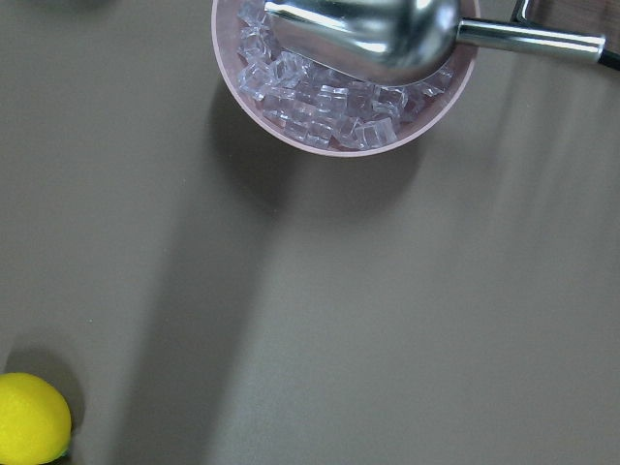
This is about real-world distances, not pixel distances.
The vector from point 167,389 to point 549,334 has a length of 35.7 centimetres.
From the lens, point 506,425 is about 41.1 centimetres away.
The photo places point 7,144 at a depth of 41.9 centimetres.
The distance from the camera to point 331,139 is 37.0 centimetres.
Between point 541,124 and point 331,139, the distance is 20.7 centimetres.
